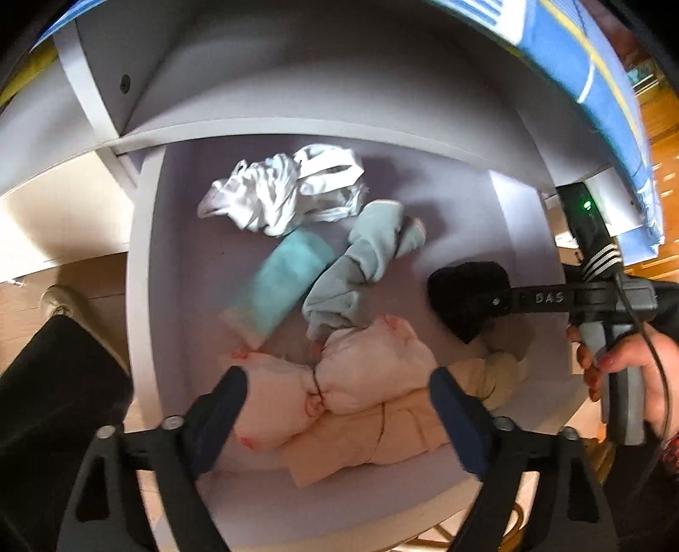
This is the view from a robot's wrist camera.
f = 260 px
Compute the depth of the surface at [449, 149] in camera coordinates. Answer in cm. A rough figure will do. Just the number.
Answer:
19
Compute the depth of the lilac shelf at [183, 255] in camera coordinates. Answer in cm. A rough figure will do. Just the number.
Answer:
22
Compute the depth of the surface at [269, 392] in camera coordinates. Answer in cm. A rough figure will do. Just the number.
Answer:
17
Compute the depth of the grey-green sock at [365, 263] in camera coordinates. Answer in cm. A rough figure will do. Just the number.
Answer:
23
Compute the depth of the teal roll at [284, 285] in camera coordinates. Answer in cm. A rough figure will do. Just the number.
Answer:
22
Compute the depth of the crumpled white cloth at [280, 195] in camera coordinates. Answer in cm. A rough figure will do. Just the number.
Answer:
20
